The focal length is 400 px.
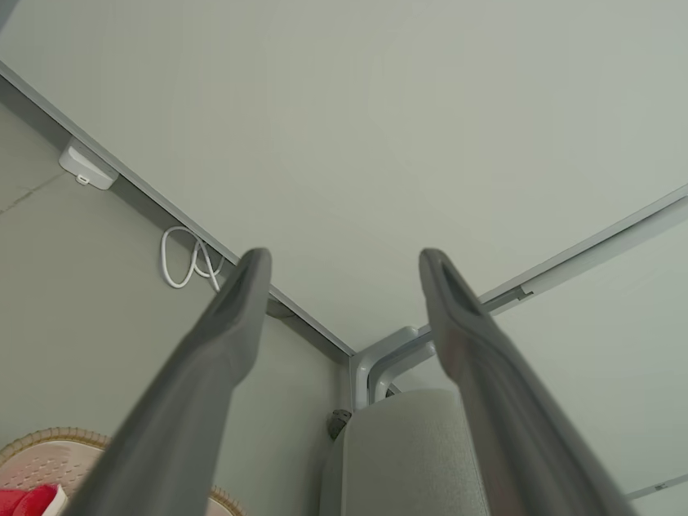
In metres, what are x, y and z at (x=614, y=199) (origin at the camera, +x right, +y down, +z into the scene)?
(0.519, -0.111, 0.733)

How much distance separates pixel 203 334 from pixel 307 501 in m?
0.815

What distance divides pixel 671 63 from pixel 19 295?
3.391 feet

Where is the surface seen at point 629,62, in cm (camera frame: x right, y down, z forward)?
(45.2, -30.8, 58.4)

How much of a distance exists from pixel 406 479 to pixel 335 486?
156 millimetres

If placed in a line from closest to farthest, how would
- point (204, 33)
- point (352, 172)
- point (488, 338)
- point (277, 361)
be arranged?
point (488, 338)
point (204, 33)
point (352, 172)
point (277, 361)

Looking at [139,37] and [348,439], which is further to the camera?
[348,439]

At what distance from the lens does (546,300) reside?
89.4cm

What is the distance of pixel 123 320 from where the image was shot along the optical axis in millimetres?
670

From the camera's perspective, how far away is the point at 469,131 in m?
0.668

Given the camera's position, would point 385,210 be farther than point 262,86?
Yes

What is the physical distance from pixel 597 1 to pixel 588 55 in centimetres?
7.6

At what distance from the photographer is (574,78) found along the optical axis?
606 millimetres

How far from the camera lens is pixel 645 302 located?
0.882m

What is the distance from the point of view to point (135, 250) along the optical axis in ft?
2.486

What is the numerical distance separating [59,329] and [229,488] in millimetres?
354

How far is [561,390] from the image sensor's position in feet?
3.556

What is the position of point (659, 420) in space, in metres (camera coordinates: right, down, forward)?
(0.934, 0.485, 1.153)

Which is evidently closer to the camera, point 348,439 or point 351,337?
point 348,439

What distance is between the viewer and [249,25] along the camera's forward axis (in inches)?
22.97

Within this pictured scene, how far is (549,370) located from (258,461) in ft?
2.464

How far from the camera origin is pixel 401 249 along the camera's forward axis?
824 millimetres

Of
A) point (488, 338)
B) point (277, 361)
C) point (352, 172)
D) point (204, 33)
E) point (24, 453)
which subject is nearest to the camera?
point (488, 338)
